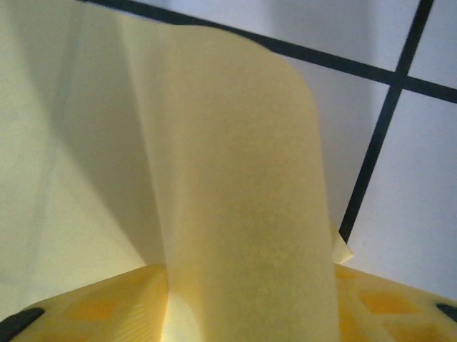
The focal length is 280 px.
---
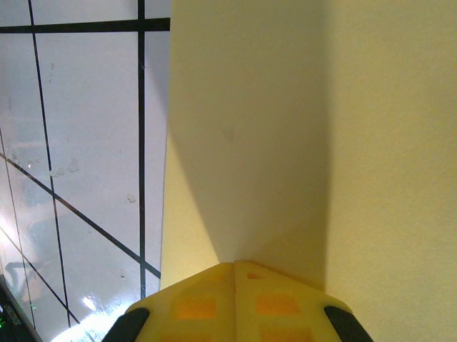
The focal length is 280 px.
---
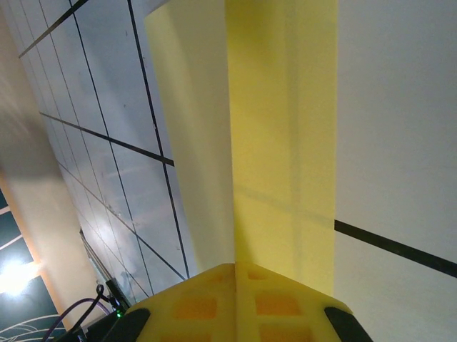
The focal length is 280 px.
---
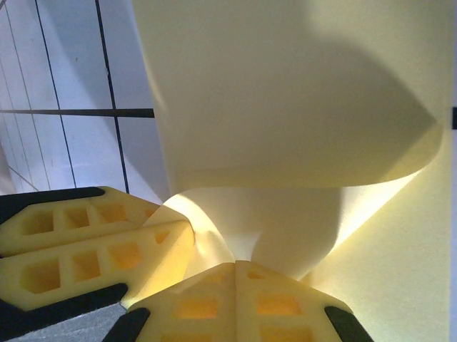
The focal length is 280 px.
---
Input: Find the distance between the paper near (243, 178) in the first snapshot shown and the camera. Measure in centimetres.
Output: Approximately 7.9 cm.
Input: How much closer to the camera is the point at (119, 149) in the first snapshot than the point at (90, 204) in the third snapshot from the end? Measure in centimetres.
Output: 6.4 cm.
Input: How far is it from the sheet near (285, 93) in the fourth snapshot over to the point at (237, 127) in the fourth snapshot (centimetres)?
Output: Approximately 2.1 cm.
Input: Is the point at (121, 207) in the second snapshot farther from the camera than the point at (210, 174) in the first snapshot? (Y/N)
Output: Y.
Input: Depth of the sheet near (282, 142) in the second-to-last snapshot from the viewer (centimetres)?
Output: Approximately 9.2 cm.
